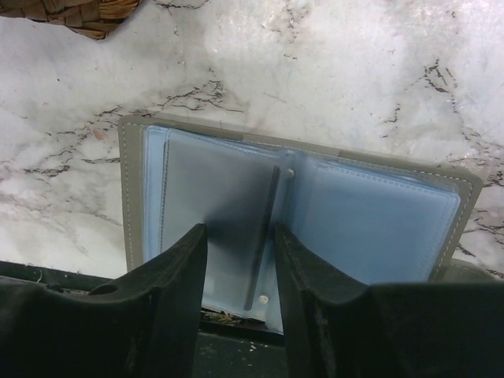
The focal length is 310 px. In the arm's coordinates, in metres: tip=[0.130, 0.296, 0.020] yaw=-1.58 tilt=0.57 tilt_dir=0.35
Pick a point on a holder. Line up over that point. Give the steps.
Holder: pixel (378, 221)
Spot straight below the gripper: (241, 231)
Error right in the picture ~ 0.061 m
Error up in the picture ~ 0.013 m
Picture right, in the arm's axes = (cos(yaw), sin(yaw)) = (cos(-1.58), sin(-1.58)) = (-0.009, -1.000)
Picture up, in the arm's axes = (-sin(yaw), cos(yaw)) = (1.000, -0.009)
Move = error right * picture right + error up * picture up = 0.061 * (-0.009, -1.000) + 0.013 * (1.000, -0.009) = (0.012, -0.061) m
Target = tip + move = (0.130, 0.296) + (0.012, -0.061) = (0.142, 0.235) m
Length of the move = sqrt(0.012**2 + (-0.061)**2) = 0.062 m
Already lined up (within 0.02 m)? 0.062 >= 0.02, so no
